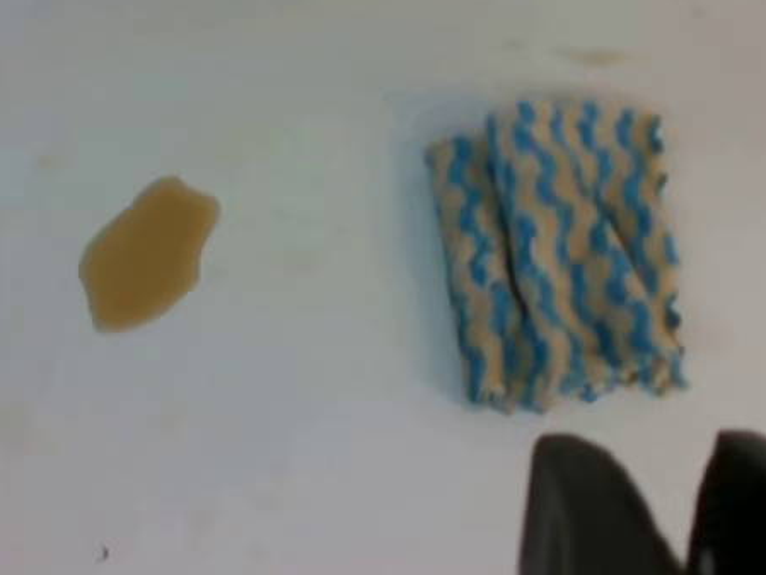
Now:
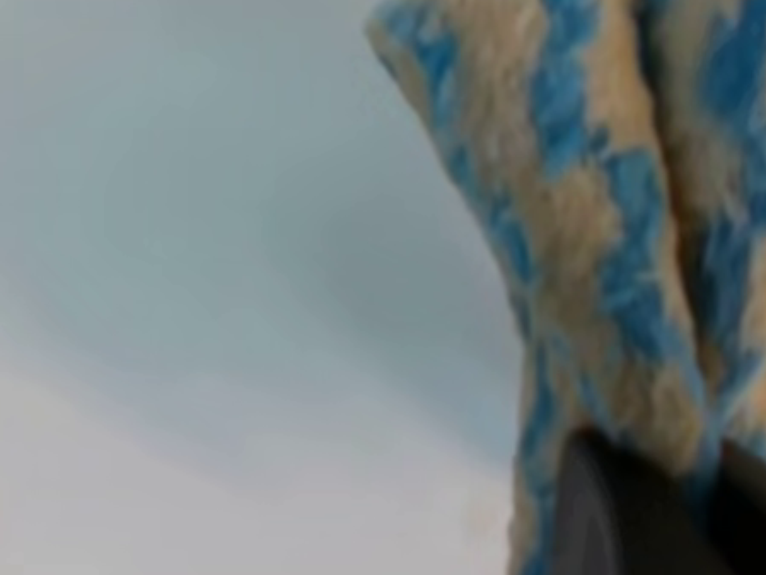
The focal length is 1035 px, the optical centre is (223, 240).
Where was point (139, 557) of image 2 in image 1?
[375, 503]
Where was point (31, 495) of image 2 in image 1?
[312, 470]
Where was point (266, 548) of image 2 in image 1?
[449, 496]
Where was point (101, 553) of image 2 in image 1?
[353, 502]
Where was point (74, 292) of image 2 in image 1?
[333, 360]
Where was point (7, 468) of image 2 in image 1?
[298, 456]
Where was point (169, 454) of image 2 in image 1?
[390, 445]
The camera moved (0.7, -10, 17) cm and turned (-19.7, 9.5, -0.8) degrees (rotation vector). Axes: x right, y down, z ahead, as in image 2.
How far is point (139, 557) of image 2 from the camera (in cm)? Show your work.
In image 1: (375, 503)
Lens distortion: small
With the camera's turn undone = (375, 503) rotated by (19.7, -9.5, 0.8) degrees = (198, 141)
Disparity in y = 141 − 557 = -416 px
Pixels from centre = 141 − 240 = -99 px
Depth = (focal length × move down − pixels from centre × move ahead) / disparity = (1035 × (-10) − (-99) × 17) / (-416) = (-10350 − (-1683)) / (-416) = -8667 / (-416) = 20.8 cm
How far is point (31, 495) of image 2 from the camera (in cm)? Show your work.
In image 1: (312, 470)
Lens distortion: small
With the camera's turn undone = (312, 470) rotated by (19.7, -9.5, 0.8) degrees = (138, 109)
Disparity in y = 109 − 495 = -386 px
Pixels from centre = 109 − 240 = -131 px
Depth = (focal length × move down − pixels from centre × move ahead) / disparity = (1035 × (-10) − (-131) × 17) / (-386) = (-10350 − (-2227)) / (-386) = -8123 / (-386) = 21.0 cm
